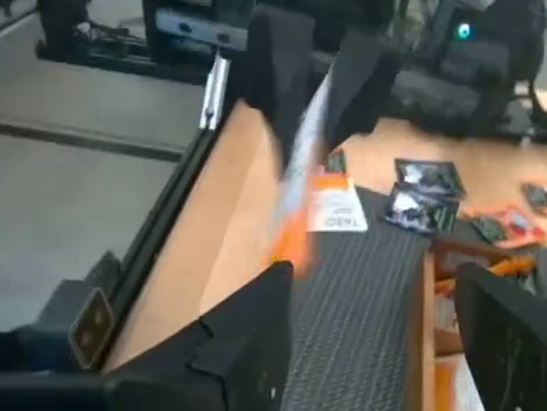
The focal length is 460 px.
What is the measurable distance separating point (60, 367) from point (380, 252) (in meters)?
0.282

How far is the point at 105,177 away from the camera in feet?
5.739

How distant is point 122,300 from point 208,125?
0.273 meters

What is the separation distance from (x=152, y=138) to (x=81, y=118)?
32.9cm

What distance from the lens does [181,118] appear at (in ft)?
6.889

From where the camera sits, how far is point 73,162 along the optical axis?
1.805 meters

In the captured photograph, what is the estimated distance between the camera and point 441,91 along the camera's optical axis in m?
0.614

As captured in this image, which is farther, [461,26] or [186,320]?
[461,26]

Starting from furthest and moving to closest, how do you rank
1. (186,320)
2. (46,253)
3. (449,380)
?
(46,253) > (186,320) > (449,380)

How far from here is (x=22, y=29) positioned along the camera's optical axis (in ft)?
8.878

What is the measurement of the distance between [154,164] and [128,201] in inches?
8.82

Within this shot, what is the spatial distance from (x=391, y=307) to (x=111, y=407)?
37.7cm

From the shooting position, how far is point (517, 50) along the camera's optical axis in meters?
0.563

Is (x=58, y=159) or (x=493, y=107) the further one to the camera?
(x=58, y=159)

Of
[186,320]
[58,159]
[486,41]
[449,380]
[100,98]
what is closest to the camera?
[449,380]

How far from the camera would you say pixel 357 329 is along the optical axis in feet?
1.224

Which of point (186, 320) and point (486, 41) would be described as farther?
point (486, 41)

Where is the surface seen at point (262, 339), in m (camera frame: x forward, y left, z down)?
(0.083, 0.002, 0.024)

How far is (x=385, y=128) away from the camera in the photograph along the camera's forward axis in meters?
0.624

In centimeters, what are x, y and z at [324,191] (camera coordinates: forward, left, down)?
(51.0, -5.8, -1.5)

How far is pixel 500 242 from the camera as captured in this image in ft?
1.501

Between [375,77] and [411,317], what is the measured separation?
230mm

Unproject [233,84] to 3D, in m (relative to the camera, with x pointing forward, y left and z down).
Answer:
(0.643, 0.051, -0.164)
